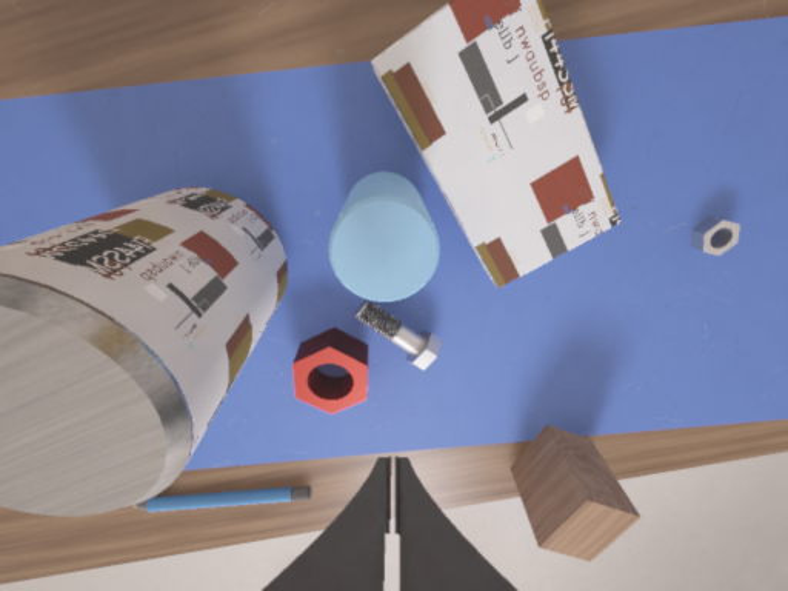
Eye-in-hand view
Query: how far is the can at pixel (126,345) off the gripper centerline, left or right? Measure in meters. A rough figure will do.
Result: 0.06 meters to the left or so.
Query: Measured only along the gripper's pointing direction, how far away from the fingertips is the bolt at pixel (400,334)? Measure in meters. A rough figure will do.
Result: 0.08 meters in the pointing direction.
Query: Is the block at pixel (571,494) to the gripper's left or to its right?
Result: Easy: right.
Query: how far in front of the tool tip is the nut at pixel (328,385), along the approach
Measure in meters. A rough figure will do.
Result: Around 0.09 meters forward.
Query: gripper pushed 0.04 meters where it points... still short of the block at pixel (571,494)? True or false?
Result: true
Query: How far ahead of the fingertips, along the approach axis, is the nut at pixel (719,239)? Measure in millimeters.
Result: Close to 96 millimeters.
